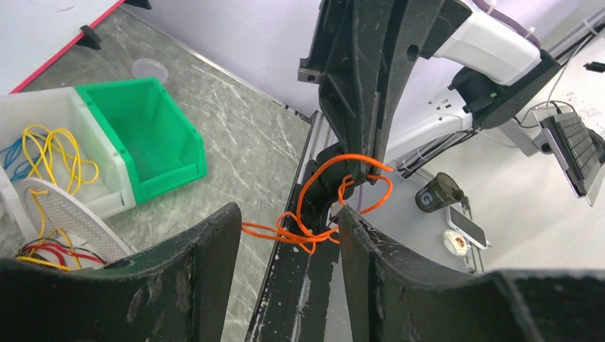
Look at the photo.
Measured end to end, the green tray is approximately eighteen centimetres.
